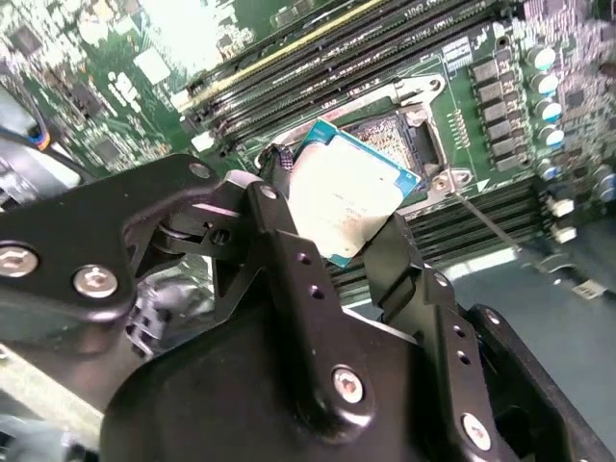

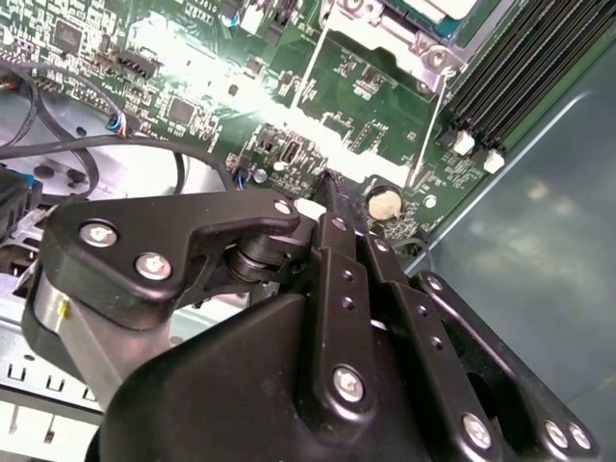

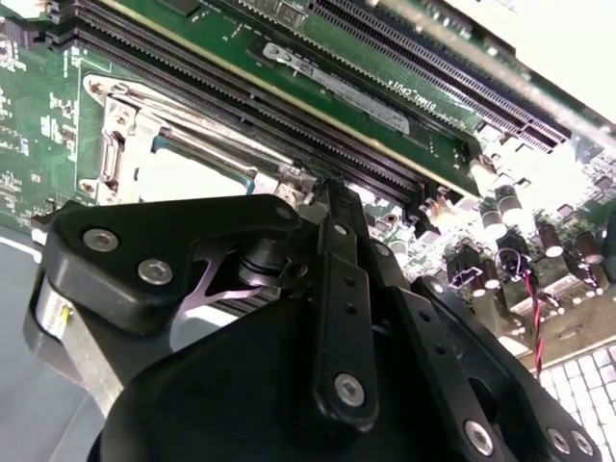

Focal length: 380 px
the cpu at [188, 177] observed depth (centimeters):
15.7
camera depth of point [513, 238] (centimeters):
15.8
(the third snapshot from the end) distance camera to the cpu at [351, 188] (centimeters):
14.8
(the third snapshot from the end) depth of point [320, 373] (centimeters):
6.2
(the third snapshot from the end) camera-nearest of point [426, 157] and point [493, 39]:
point [493, 39]
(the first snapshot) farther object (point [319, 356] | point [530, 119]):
point [530, 119]
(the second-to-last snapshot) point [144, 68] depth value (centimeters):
18.5
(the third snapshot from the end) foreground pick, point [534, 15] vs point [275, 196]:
point [275, 196]
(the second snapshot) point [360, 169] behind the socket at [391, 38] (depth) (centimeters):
4.8
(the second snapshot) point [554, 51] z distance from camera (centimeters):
17.7
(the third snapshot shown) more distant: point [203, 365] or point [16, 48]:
point [16, 48]
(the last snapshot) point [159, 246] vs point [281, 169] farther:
point [281, 169]
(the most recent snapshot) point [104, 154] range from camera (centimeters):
15.8
